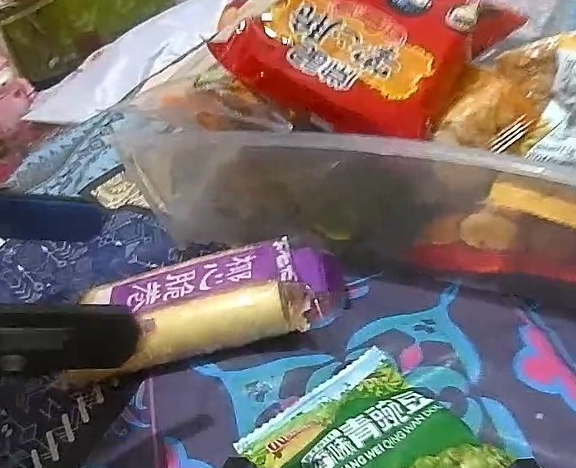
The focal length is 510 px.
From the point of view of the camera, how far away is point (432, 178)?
0.16 m

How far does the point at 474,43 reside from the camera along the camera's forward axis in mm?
191

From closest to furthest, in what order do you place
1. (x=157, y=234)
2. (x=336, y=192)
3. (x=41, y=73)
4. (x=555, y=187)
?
(x=555, y=187) < (x=336, y=192) < (x=157, y=234) < (x=41, y=73)

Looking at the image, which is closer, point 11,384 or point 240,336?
point 240,336

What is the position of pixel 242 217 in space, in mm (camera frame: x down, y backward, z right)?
(-8, -227, -20)

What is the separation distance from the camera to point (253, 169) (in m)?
0.20

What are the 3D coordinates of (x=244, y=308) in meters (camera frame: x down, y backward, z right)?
(0.026, -0.180, -0.015)

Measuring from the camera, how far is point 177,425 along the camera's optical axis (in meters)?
0.17

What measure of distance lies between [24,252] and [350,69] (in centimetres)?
23.8

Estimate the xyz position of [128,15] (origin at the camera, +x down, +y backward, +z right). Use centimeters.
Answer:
(-71.8, -148.8, -52.8)

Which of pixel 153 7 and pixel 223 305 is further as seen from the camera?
pixel 153 7

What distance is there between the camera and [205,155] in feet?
0.66

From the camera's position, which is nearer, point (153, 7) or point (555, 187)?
point (555, 187)

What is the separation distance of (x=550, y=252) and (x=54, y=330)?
0.511 feet

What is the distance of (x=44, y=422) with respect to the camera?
0.598 feet

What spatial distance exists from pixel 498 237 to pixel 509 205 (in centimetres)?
1.7

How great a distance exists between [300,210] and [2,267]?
0.734 feet

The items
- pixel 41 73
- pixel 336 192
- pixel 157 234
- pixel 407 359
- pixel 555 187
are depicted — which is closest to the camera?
pixel 555 187

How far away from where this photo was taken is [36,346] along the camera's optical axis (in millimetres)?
114

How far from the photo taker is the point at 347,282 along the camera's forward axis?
204 millimetres

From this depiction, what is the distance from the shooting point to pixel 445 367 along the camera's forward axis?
0.16 metres

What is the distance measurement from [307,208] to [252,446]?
9.6 cm

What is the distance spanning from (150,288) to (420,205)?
4.24 inches
